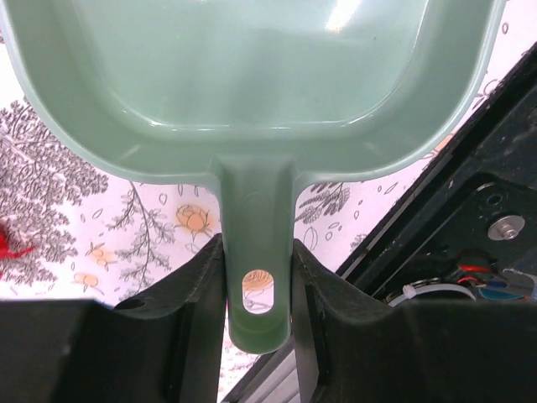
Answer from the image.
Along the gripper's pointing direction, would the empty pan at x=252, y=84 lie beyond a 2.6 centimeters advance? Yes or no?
yes
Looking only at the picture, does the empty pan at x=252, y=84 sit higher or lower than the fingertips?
higher
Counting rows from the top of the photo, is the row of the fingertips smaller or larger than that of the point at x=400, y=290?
smaller
